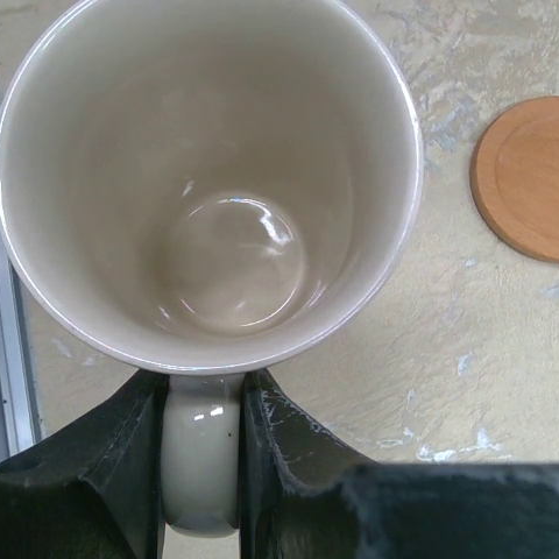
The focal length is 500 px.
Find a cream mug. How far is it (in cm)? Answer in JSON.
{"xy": [206, 139], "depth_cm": 16.1}
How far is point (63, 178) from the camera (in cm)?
12.9
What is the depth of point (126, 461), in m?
0.084
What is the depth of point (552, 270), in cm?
25.5
